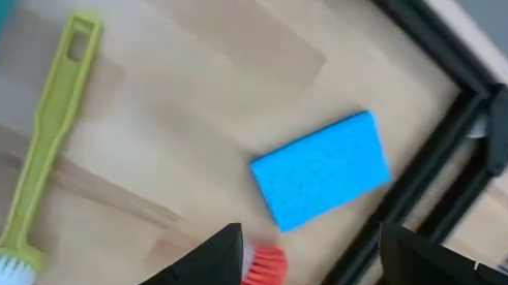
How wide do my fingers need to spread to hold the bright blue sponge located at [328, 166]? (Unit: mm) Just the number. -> 64
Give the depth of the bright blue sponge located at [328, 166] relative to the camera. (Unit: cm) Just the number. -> 26.7
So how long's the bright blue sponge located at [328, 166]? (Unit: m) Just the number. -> 0.102
